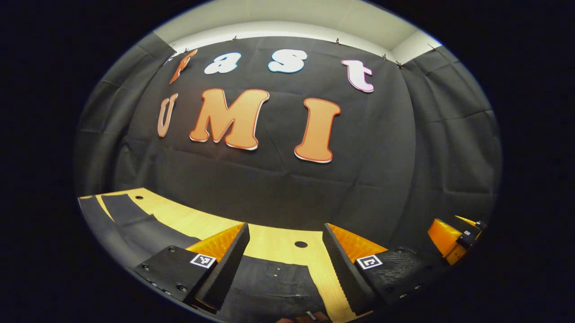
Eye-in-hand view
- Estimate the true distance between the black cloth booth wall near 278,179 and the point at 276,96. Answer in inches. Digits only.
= 17.6
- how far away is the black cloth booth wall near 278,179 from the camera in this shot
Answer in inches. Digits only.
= 25.2
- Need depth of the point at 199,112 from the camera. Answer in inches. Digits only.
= 24.7
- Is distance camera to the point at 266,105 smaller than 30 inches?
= yep
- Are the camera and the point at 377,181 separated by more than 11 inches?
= yep
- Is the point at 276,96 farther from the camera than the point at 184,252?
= yep
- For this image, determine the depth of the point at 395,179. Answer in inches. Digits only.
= 21.8
